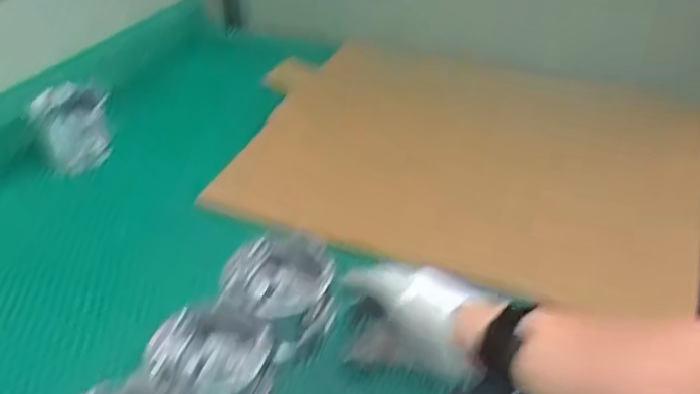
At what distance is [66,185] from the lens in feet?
3.496

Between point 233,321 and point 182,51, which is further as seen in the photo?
point 182,51

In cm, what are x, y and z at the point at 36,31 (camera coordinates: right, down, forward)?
(-47.7, -25.2, 109.1)

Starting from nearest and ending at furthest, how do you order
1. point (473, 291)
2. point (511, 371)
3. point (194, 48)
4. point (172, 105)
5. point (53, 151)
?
point (511, 371), point (473, 291), point (53, 151), point (194, 48), point (172, 105)

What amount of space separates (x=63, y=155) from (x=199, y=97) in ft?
1.570

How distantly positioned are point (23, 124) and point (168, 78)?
51.4 cm

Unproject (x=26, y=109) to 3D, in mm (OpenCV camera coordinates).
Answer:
(-425, -116, 941)

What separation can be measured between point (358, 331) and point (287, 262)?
0.386 feet

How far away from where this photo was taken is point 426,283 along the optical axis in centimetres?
60.9

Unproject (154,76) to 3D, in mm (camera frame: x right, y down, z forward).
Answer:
(-397, -244, 1452)

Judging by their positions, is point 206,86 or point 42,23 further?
point 206,86

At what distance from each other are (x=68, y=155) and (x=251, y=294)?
0.451 metres

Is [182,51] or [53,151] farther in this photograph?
[182,51]

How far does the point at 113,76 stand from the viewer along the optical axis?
4.827ft

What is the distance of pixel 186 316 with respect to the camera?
64.8cm

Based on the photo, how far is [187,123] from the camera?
5.027ft

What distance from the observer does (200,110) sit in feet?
4.897

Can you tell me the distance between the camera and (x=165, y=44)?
1.372 meters

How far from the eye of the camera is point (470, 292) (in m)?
0.609

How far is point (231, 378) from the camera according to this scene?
599 mm

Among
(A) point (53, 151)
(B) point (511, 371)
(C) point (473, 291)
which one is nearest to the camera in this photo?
(B) point (511, 371)

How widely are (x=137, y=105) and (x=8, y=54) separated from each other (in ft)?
1.393

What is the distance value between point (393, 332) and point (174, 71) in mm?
920
